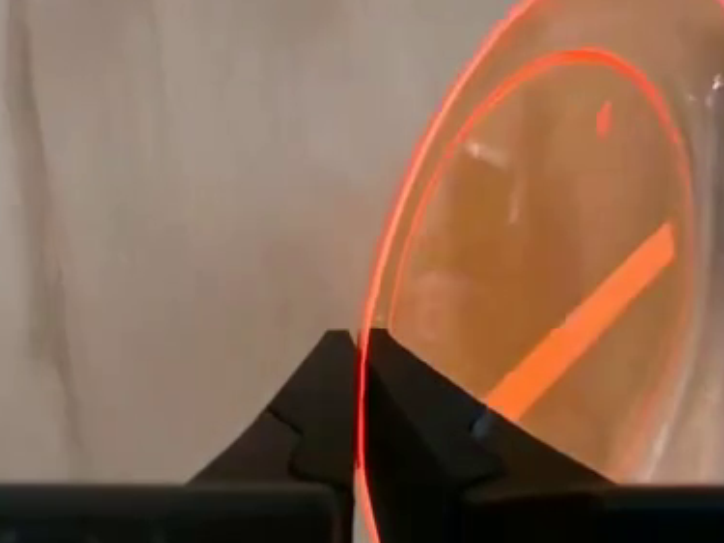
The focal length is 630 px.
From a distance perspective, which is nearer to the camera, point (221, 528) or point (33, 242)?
point (221, 528)

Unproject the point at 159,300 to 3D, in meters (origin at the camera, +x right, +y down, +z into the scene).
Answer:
(-0.071, 0.010, 0.213)

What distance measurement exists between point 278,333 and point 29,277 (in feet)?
0.292

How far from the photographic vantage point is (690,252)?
0.760 feet

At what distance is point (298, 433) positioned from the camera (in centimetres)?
6.9

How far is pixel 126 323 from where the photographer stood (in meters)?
0.211

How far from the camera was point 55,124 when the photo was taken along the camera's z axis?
0.208 meters

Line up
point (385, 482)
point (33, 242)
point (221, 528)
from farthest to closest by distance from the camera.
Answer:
point (33, 242), point (385, 482), point (221, 528)

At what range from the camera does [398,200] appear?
0.223 metres

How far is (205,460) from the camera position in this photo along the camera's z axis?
0.214m

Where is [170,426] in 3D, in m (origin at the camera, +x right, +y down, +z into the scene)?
(-0.066, 0.053, 0.213)

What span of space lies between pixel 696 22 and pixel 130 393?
24.1 cm

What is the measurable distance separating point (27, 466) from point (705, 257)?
248 millimetres

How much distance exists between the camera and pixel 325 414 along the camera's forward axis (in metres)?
0.074

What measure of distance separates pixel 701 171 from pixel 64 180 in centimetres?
22.5

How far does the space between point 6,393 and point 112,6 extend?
14.1 centimetres

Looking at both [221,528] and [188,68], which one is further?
[188,68]

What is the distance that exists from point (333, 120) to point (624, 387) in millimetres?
134

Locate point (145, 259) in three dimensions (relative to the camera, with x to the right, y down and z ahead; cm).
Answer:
(-7.6, -0.4, 21.2)

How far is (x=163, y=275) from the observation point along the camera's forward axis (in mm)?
213

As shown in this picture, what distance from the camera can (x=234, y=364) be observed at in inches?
8.50

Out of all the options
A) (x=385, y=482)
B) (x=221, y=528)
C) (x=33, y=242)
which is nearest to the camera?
(x=221, y=528)
